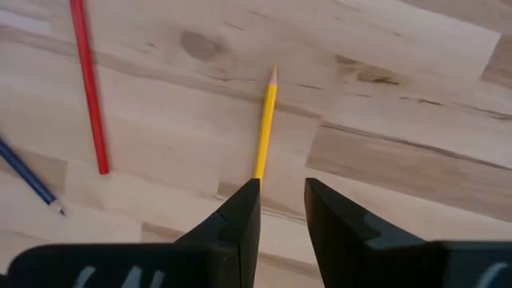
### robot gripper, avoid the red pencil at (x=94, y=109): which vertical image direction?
Down.

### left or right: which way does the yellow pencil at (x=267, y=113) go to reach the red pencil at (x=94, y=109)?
Left.

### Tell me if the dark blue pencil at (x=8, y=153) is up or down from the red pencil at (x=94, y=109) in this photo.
Down.

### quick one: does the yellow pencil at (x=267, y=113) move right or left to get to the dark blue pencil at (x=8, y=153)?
Left.

